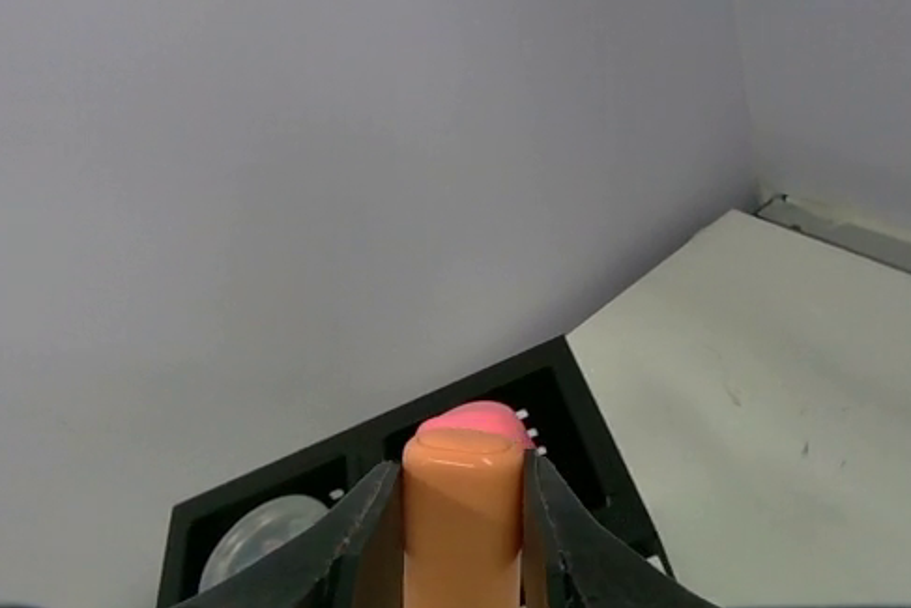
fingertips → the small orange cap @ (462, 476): 2 centimeters.
